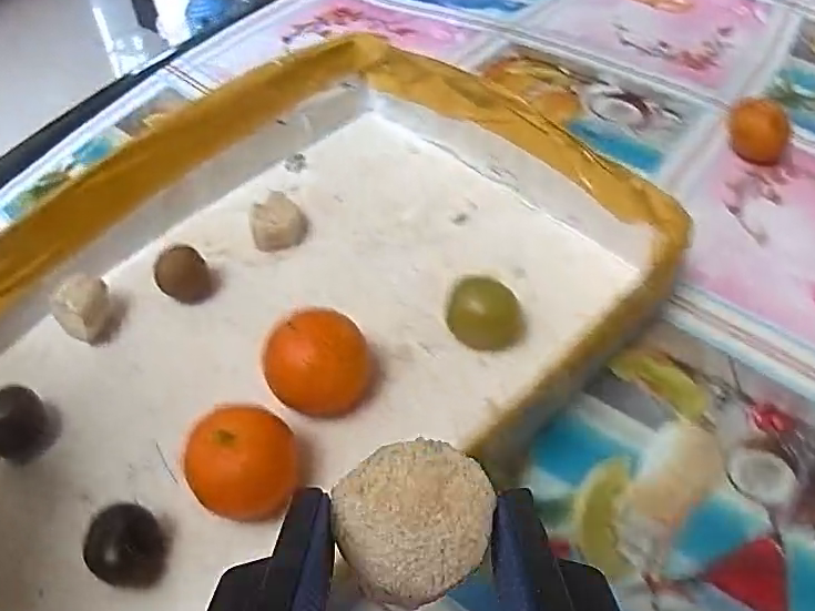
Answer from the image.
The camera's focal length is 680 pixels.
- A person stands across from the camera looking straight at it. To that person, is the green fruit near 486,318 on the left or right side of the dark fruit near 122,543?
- left
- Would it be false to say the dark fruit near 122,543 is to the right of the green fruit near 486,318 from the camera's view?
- yes
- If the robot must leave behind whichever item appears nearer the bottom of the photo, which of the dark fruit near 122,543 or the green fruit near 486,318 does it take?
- the green fruit
